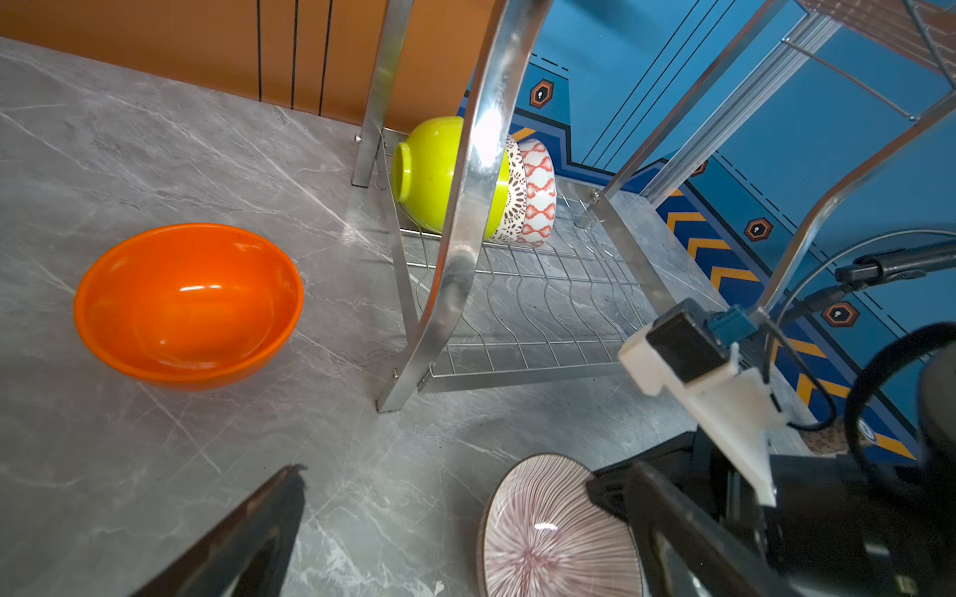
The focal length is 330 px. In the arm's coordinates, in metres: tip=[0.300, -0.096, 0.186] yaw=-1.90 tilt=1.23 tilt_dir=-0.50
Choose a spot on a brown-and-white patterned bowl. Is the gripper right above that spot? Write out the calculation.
Brown-and-white patterned bowl: pixel (555, 548)
Going straight down, the gripper lands at: (354, 551)
Error right in the picture ≈ 0.138 m
Error up in the picture ≈ 0.004 m
Picture right, in the arm's axes = (cos(yaw), sin(yaw)) = (cos(-1.90), sin(-1.90)) = (-0.323, -0.946)
Picture up, in the arm's axes = (-sin(yaw), cos(yaw)) = (0.946, -0.323)
Move = error right · picture right + error up · picture up = 0.138 · (-0.323, -0.946) + 0.004 · (0.946, -0.323) = (-0.041, -0.132) m
Target = tip + move = (0.300, -0.096) + (-0.041, -0.132) = (0.259, -0.228) m
Distance to move = √((-0.041)² + (-0.132)²) = 0.138 m
Lined up (within 0.02 m)? 0.138 ≥ 0.02, so no
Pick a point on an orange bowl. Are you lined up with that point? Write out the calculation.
Orange bowl: pixel (187, 305)
Going straight down, the gripper lands at: (354, 551)
Error right in the picture ≈ -0.145 m
Error up in the picture ≈ 0.122 m
Picture right, in the arm's axes = (cos(yaw), sin(yaw)) = (cos(-1.90), sin(-1.90)) = (-0.323, -0.946)
Picture up, in the arm's axes = (-sin(yaw), cos(yaw)) = (0.946, -0.323)
Move = error right · picture right + error up · picture up = -0.145 · (-0.323, -0.946) + 0.122 · (0.946, -0.323) = (0.162, 0.098) m
Target = tip + move = (0.300, -0.096) + (0.162, 0.098) = (0.462, 0.002) m
Distance to move = √(0.162² + 0.098²) = 0.189 m
Lined up (within 0.02 m)? 0.189 ≥ 0.02, so no
